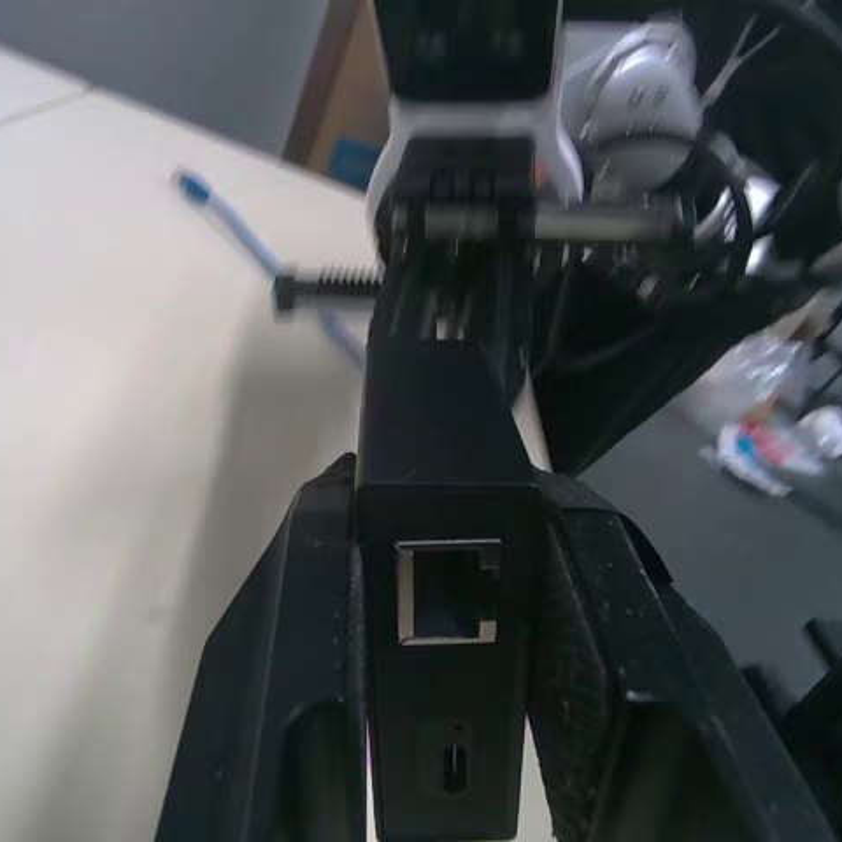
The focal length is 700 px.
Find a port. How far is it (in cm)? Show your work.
Position in the image: (446, 592)
Endpoints: (397, 593), (495, 593)
Apparent size = 495 - 397 = 98 px
True size ≈ 1.1 cm
Distance = focal length × true size / apparent size = 700 × 1.1 / 98 = 7.9 cm
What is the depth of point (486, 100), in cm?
17.4
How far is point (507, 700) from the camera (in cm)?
7.8
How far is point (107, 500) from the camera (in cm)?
23.7
